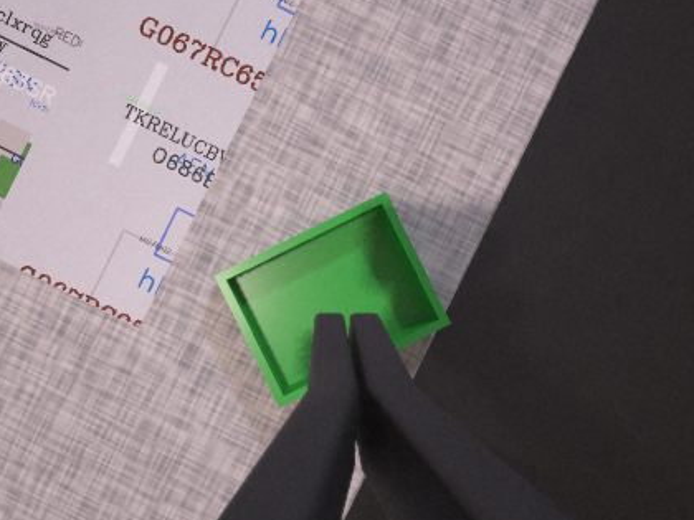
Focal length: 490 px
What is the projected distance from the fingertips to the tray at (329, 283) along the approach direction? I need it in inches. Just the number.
7.4
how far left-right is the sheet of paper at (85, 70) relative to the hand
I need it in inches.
left 5.4
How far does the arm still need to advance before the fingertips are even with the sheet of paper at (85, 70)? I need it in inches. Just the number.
9.3
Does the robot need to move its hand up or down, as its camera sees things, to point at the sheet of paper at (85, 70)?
up
